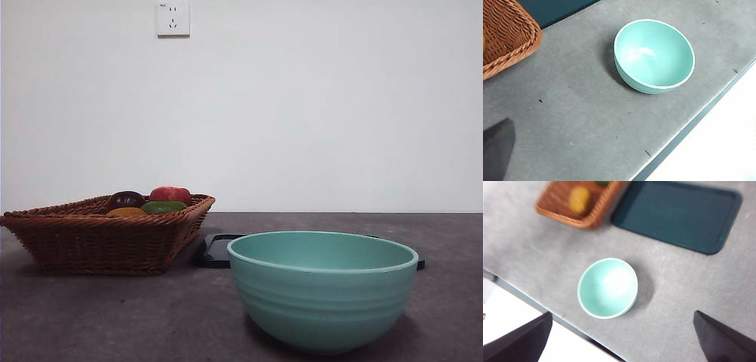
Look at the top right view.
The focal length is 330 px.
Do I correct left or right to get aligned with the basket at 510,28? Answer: left
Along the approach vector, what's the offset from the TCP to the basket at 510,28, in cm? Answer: 32.5
